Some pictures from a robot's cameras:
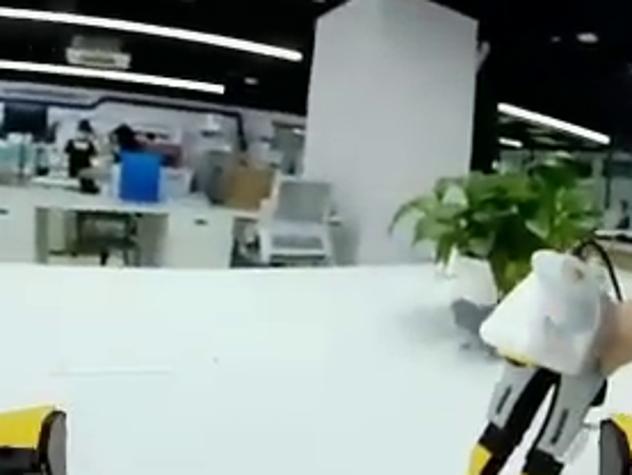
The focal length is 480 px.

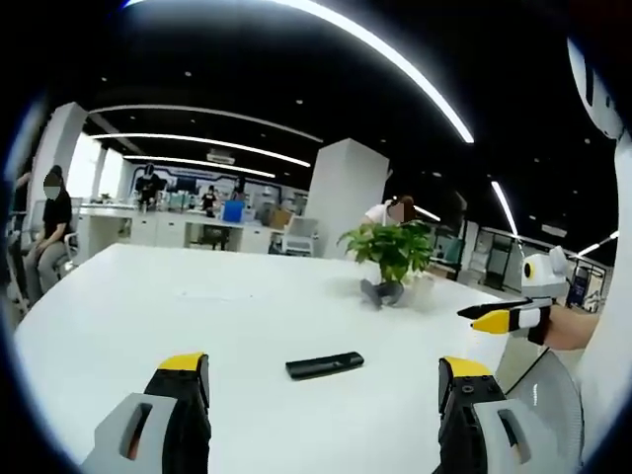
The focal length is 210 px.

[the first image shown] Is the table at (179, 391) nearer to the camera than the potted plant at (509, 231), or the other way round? The table
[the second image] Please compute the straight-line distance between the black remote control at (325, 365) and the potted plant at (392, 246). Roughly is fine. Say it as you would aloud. Fifty-two centimetres
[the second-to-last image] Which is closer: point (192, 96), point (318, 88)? Point (318, 88)
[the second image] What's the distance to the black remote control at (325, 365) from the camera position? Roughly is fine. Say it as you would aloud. Thirty-three centimetres
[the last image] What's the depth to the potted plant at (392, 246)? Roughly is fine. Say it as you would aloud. Seventy-three centimetres
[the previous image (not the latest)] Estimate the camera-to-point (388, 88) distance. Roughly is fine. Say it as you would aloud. Two hundred eighty-four centimetres
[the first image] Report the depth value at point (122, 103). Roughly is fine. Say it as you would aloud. Four hundred twenty-five centimetres
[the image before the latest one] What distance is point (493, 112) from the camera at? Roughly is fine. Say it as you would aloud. Three hundred sixty-five centimetres
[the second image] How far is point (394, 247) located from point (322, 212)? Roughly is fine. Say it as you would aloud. Two hundred forty-four centimetres
